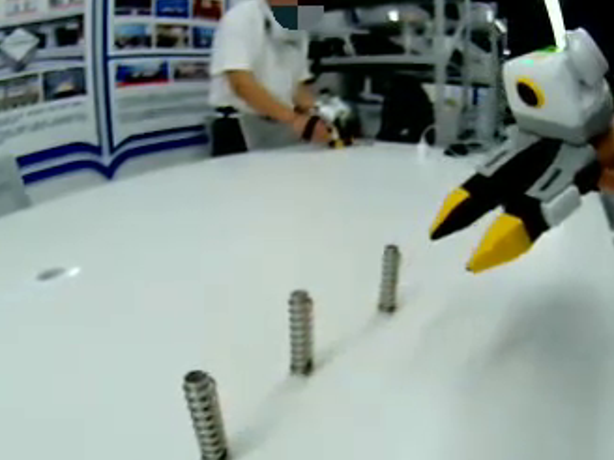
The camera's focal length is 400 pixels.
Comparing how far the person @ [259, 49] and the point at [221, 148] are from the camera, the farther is the point at [221, 148].
